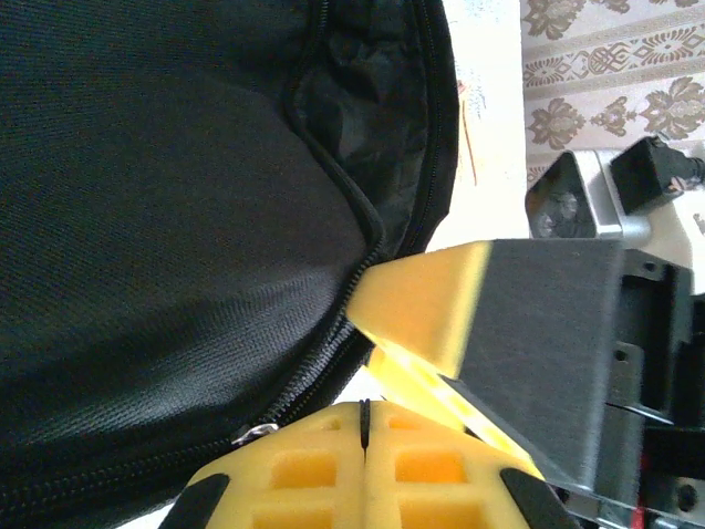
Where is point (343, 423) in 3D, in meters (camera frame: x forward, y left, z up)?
(0.080, 0.002, -0.029)

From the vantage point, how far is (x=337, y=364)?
12.8cm

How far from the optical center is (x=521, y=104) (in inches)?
21.38

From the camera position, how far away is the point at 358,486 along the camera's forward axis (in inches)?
2.42

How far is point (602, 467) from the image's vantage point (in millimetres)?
92

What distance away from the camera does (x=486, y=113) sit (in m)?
0.471

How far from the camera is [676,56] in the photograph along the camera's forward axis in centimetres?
48.1

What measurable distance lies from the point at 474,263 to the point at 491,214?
1.395 feet

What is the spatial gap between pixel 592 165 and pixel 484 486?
13.6cm

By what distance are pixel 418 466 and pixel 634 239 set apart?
4.69 inches

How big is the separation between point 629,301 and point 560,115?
0.550 metres

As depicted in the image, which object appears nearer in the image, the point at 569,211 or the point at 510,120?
the point at 569,211

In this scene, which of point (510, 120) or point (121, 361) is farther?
point (510, 120)

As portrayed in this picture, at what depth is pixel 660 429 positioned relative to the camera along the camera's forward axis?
0.350 feet

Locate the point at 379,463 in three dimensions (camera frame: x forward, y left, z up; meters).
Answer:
(0.066, -0.004, -0.031)

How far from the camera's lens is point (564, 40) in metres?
0.546

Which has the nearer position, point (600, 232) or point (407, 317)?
point (407, 317)
